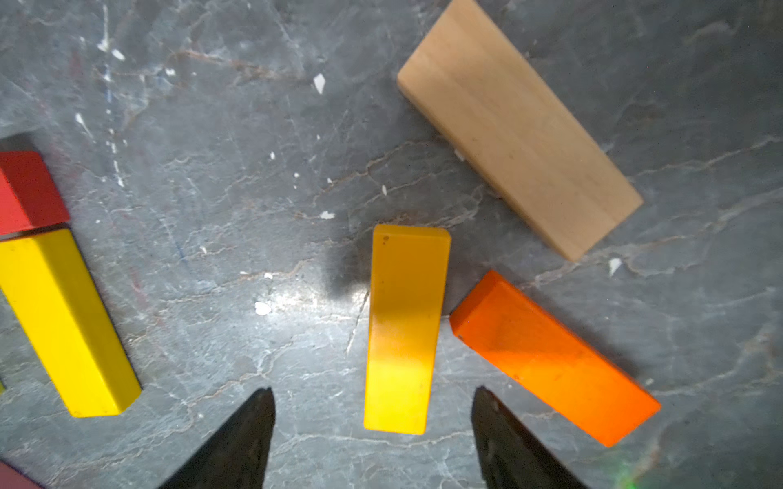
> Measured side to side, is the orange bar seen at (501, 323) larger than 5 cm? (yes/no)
No
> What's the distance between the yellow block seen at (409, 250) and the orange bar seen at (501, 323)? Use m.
That's roughly 0.05 m.
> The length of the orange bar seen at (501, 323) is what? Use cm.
close to 9 cm
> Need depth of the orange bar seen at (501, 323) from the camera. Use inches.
Its depth is about 4 in.
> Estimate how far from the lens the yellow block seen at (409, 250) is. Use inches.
I'd estimate 4 in.
